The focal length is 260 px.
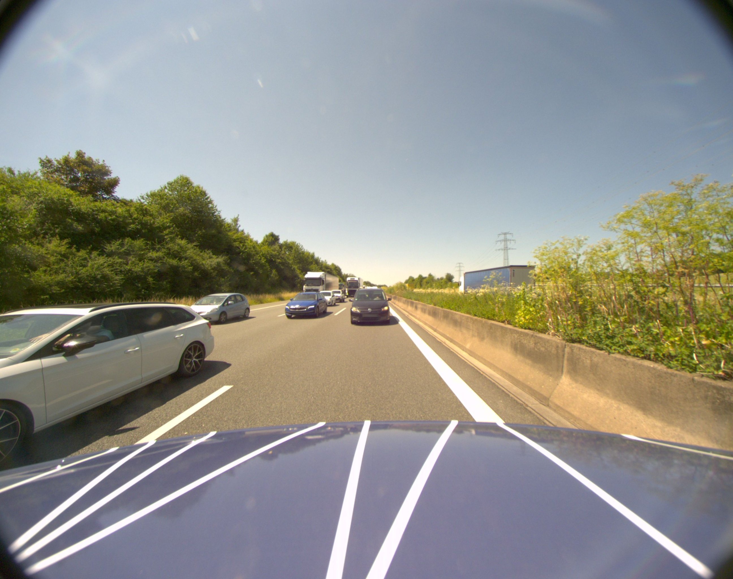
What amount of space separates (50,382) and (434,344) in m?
7.26

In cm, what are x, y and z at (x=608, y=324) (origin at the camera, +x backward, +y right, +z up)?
(-327, 306, -40)

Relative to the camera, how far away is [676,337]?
226 centimetres

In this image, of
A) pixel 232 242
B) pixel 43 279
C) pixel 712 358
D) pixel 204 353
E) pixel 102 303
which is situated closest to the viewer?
pixel 712 358

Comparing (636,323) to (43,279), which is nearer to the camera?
(636,323)

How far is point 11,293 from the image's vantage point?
37.9ft

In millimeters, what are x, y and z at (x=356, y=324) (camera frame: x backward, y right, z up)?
(-11232, -487, -1421)

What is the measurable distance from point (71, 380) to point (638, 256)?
621 centimetres

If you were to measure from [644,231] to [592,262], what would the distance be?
1.61ft

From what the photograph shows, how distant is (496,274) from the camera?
2944 cm

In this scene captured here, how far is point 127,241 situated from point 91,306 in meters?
6.40

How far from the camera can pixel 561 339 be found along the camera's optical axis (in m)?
3.25

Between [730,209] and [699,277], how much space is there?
61 cm

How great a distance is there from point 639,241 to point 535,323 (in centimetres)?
194

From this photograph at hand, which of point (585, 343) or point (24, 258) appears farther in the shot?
point (24, 258)

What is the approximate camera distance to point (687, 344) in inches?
83.7

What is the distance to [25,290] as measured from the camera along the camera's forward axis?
12.1 metres

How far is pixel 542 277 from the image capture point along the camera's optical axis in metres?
3.99

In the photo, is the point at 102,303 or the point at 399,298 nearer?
the point at 102,303

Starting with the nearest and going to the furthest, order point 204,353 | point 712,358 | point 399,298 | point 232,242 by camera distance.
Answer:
1. point 712,358
2. point 204,353
3. point 399,298
4. point 232,242

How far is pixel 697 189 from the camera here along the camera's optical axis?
262cm

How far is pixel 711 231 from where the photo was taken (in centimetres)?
220

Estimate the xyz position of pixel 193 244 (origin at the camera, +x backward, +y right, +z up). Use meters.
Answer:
(-26.72, -18.09, 4.90)
